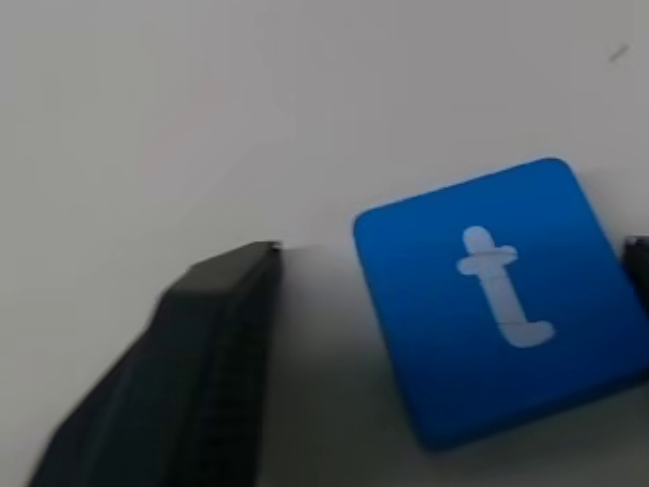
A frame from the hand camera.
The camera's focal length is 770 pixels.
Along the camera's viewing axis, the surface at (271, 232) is 4.4 inches out.
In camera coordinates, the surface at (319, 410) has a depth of 3.9 inches.
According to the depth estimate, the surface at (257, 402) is 3.6 inches from the camera.
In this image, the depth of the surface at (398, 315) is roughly 3.6 inches.
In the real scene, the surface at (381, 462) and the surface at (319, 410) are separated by 0.4 inches, point to point.
